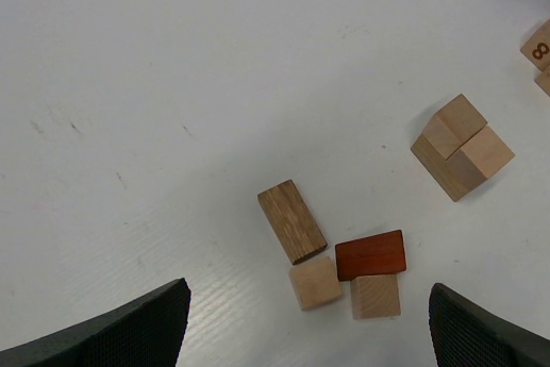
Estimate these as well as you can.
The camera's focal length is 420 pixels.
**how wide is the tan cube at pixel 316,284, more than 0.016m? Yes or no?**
Yes.

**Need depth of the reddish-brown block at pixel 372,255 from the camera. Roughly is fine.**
0.31m.

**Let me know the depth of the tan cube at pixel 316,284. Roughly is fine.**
0.29m.

